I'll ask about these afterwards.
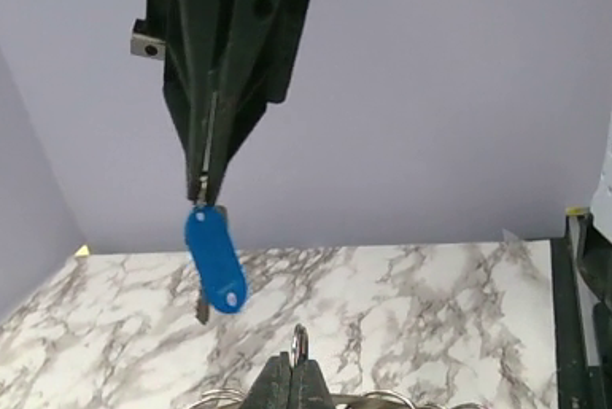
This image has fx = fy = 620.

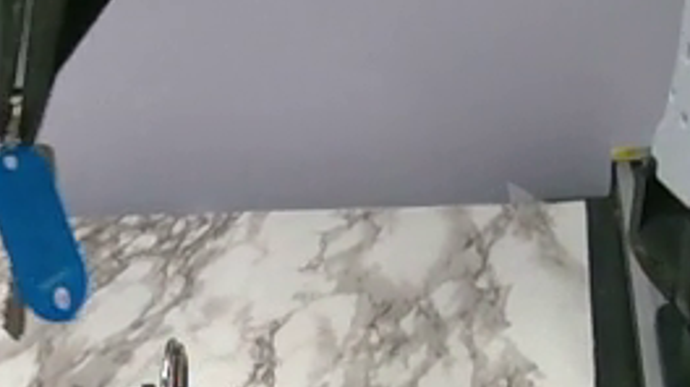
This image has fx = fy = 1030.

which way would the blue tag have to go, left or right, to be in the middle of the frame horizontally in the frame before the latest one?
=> right
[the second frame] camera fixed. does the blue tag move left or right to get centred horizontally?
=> right
